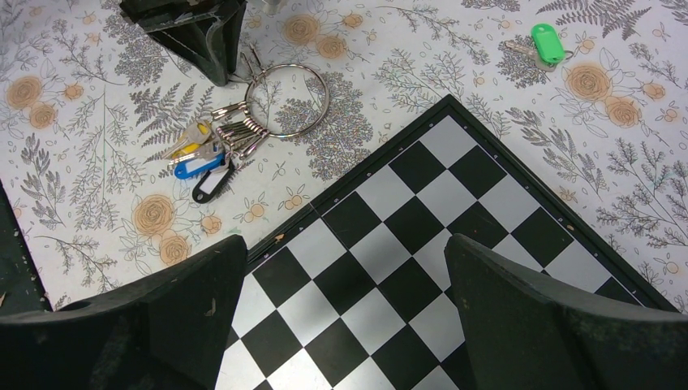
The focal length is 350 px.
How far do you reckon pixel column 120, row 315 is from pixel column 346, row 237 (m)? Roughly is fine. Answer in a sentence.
In the real scene, pixel column 120, row 315 and pixel column 346, row 237 are separated by 0.22 meters, point to point.
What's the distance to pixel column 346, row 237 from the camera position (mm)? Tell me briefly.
Pixel column 346, row 237 sits 284 millimeters from the camera.
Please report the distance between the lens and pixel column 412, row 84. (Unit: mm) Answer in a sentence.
From the viewpoint of this photo, pixel column 412, row 84 is 341 millimeters away.
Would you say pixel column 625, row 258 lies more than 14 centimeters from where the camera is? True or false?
true
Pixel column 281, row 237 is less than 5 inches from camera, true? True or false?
false
